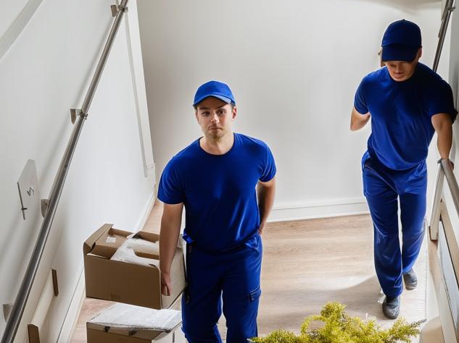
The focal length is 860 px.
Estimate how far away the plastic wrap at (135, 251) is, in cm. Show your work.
Endpoints: (113, 255), (158, 262)
Actual size ≈ 20.0 cm
Size in pixels = √((158 − 113)² + (262 − 255)²) = 46 px
Distance from the camera = focal length × actual size / size in pixels = 860 × 20.0 / 46 = 373.9 cm
